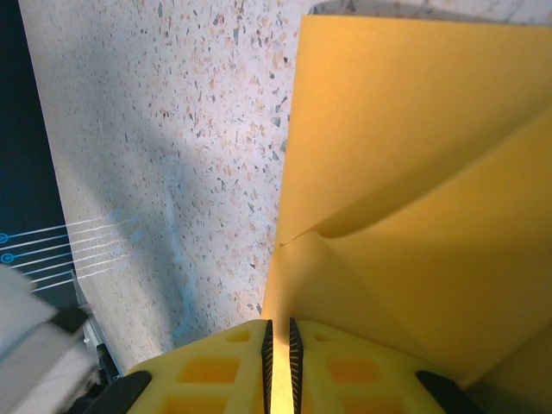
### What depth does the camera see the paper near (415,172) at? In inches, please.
The z-distance from the camera to the paper near (415,172) is 2.4 inches.

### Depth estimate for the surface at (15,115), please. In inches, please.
From the viewpoint of this photo, the surface at (15,115) is 19.3 inches away.

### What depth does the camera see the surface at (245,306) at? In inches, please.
The surface at (245,306) lies at roughly 4.9 inches from the camera.

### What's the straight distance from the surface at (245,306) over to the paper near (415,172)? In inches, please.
The distance separating the surface at (245,306) and the paper near (415,172) is roughly 3.3 inches.

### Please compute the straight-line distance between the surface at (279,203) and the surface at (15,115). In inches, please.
Measured point to point, the surface at (279,203) and the surface at (15,115) are 22.4 inches apart.

